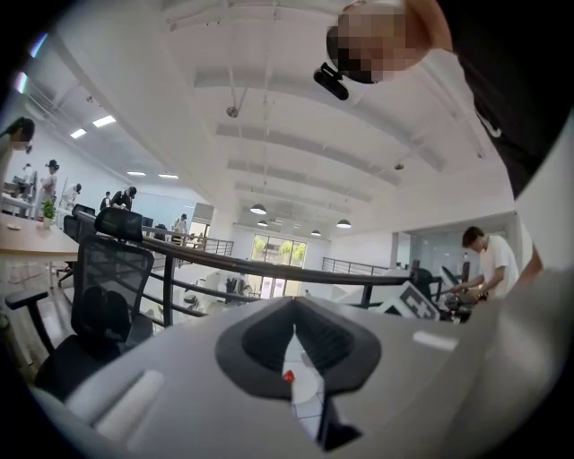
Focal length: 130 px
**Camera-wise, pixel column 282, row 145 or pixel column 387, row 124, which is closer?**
pixel column 387, row 124

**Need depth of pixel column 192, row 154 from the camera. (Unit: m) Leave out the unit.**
2.43

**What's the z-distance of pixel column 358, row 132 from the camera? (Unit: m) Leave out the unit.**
2.36

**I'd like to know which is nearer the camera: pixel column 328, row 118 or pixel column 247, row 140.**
pixel column 328, row 118

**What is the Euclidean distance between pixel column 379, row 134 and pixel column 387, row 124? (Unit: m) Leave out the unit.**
0.41

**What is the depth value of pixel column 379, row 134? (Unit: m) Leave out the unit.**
2.23

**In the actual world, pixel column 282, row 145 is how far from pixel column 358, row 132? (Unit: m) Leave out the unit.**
1.77

